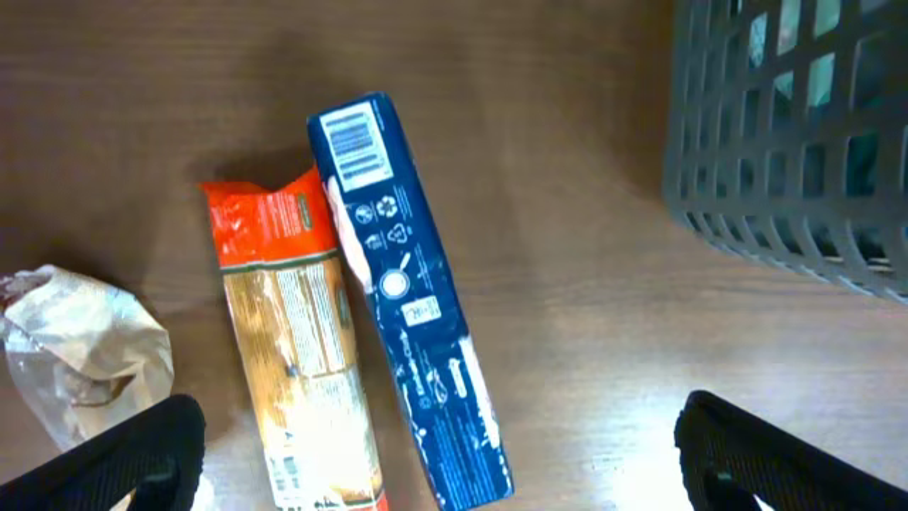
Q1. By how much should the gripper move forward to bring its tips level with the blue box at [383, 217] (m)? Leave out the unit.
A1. 0.185

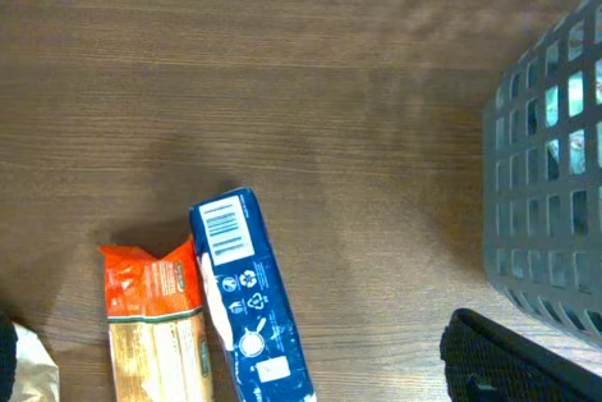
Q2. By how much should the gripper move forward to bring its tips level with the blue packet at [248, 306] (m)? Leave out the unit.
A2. 0.162

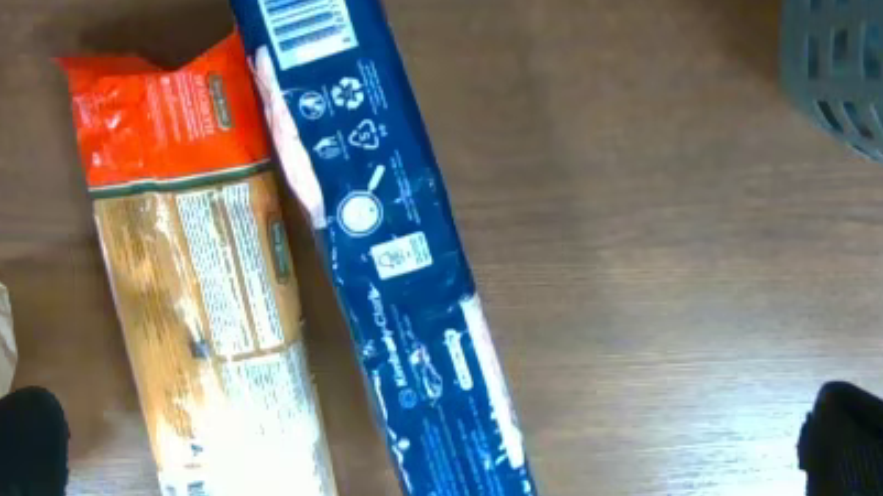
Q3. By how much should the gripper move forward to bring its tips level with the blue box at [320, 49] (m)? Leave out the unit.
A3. 0.192

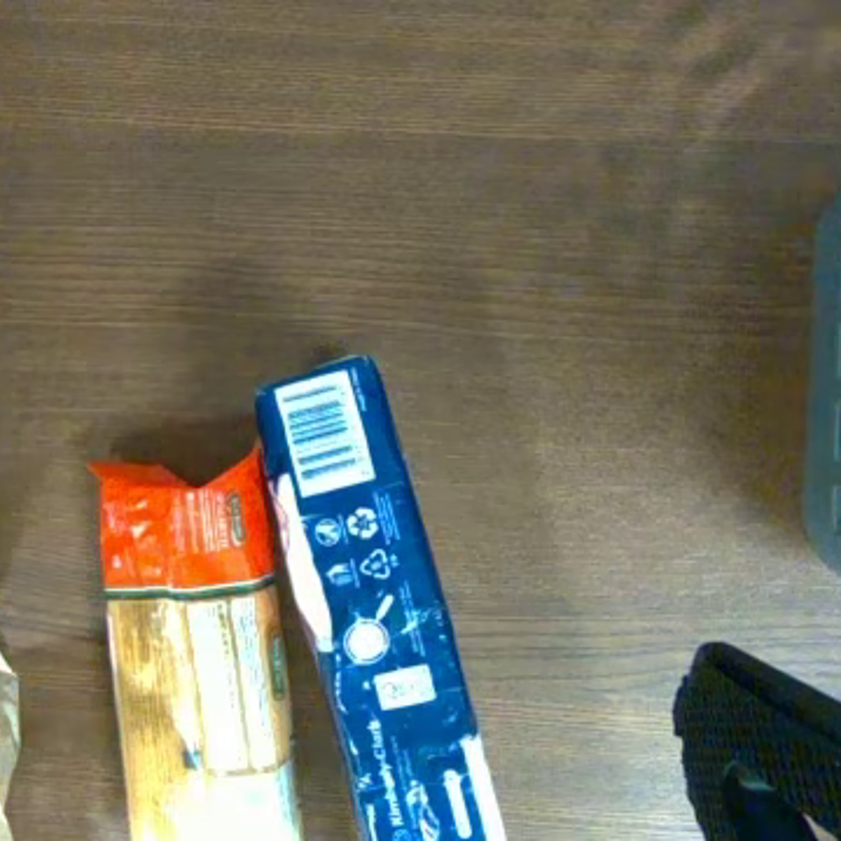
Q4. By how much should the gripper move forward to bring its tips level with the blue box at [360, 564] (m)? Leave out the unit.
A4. 0.175

